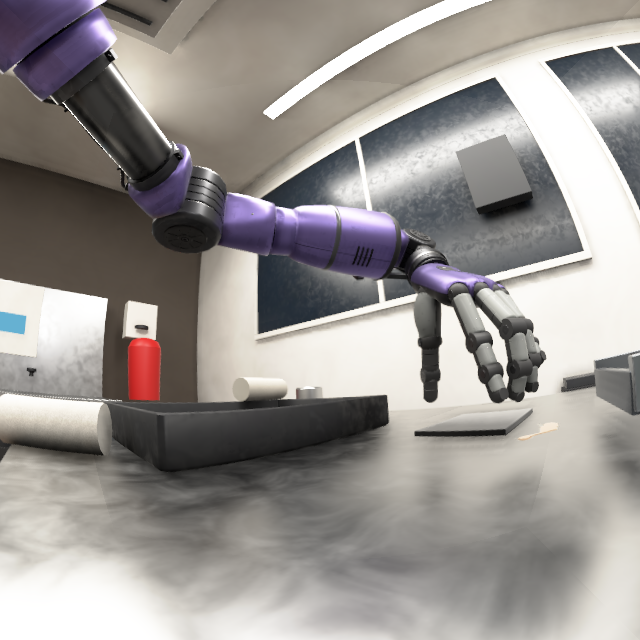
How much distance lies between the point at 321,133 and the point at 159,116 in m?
1.066

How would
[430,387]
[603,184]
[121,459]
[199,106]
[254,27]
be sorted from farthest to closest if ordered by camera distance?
[199,106] → [254,27] → [603,184] → [430,387] → [121,459]

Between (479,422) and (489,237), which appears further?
(489,237)

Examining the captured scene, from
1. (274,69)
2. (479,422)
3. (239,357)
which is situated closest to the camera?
(479,422)

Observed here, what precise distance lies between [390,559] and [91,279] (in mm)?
2425

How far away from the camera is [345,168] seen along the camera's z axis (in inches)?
62.52

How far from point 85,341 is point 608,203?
9.299ft

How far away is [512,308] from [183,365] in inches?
93.91

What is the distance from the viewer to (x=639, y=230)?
0.634 metres

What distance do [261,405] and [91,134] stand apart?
0.776 meters

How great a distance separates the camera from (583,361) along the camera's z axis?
76.7 centimetres

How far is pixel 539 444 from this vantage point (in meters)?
0.264

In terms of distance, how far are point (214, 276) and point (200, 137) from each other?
1.107 metres

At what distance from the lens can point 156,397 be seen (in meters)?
1.619

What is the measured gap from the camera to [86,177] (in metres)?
1.745

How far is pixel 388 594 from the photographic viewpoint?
8.8 cm

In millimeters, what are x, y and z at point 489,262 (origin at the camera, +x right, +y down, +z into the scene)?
(651, -221, 1038)

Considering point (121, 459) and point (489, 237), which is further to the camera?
point (489, 237)

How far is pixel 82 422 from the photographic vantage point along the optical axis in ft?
0.974

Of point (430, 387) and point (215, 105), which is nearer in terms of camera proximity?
point (430, 387)

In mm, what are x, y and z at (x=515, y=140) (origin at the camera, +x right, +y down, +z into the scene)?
(843, -774, 971)

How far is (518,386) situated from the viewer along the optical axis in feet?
1.032

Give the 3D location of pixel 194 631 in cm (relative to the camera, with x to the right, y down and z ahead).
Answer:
(-4.5, 11.2, 6.2)
